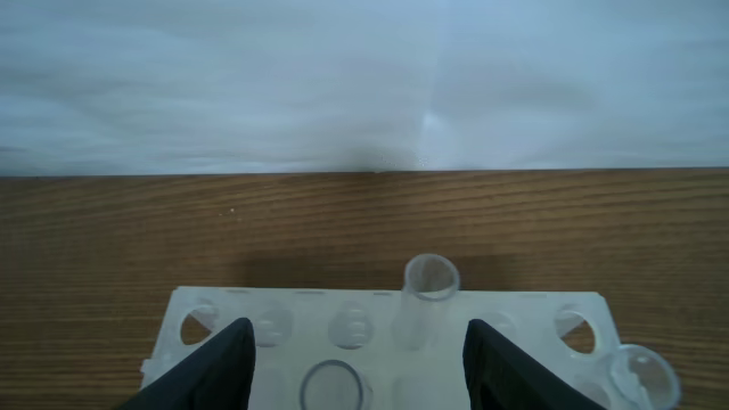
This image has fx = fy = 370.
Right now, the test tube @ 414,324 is 0.056 meters from the gripper tips.
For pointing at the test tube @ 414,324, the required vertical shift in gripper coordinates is down.
